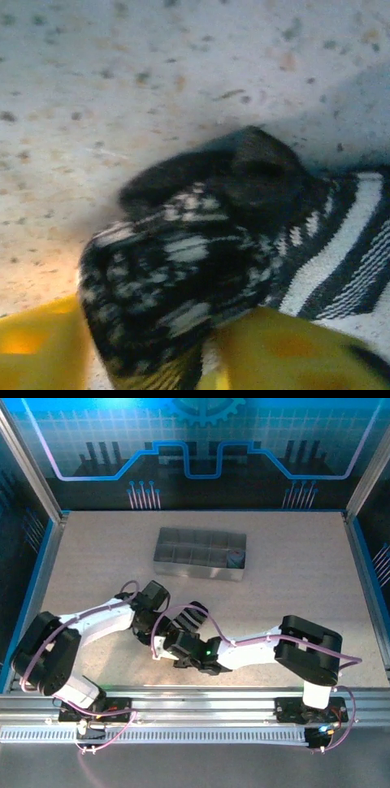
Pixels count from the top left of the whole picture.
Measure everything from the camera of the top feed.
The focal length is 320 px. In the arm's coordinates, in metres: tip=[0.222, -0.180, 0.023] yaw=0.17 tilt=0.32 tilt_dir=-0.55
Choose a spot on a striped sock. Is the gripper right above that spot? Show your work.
Striped sock: at (197, 268)
Spot straight below the gripper: (143, 270)
Gap right in the image ≈ 0.009 m
Gap up in the image ≈ 0.027 m
Image right, in the arm's axes = (cos(yaw), sin(yaw)) = (cos(0.17), sin(0.17)) = (0.986, 0.169)
Image up, in the arm's axes = (-sin(yaw), cos(yaw)) = (-0.169, 0.986)
Move = gap right * image right + gap up * image up = 0.009 * (0.986, 0.169) + 0.027 * (-0.169, 0.986) = (0.004, 0.028) m
New position = tip + move = (0.222, -0.180) + (0.004, 0.028) = (0.226, -0.152) m
Distance to move = sqrt(0.004^2 + 0.028^2) = 0.028 m
Lined up (within 0.02 m)? 0.028 >= 0.02, so no
